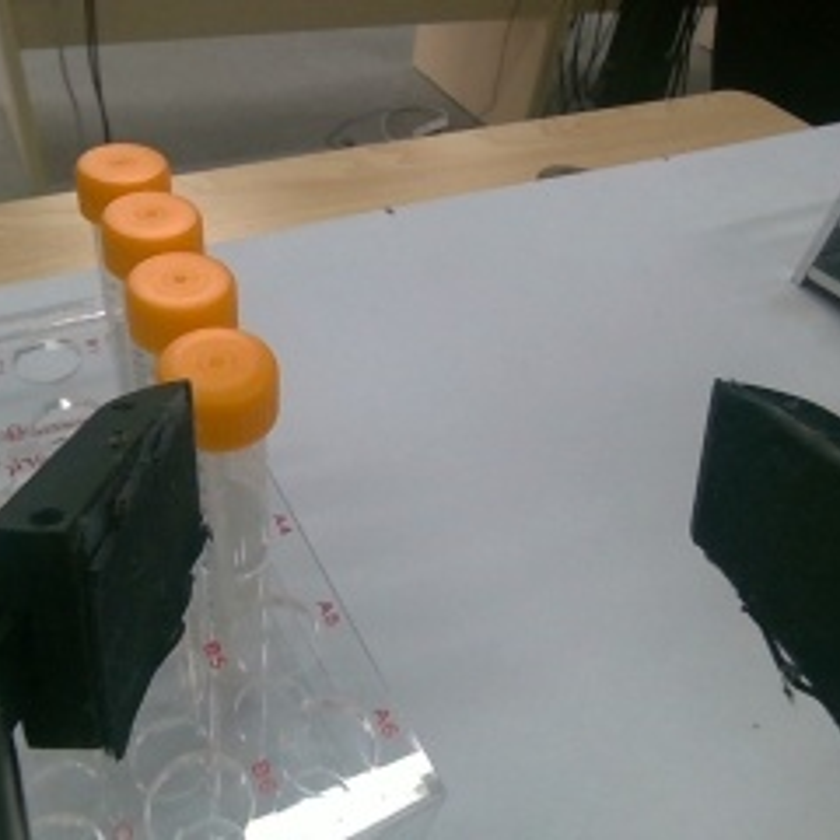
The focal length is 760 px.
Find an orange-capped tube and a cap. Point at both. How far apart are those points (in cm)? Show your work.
Orange-capped tube: pixel (183, 285), depth ≈ 14.3 cm
Cap: pixel (218, 358), depth ≈ 13.1 cm
Difference across the image ≈ 1.7 cm
Depth difference = 14.3 − 13.1 = 1.2 cm
Distance = √(difference across the image² + depth difference²) = √(1.7² + 1.2²) = 2.1 cm
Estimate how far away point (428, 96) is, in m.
2.145
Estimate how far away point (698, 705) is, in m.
0.226
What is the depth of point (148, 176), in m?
0.169
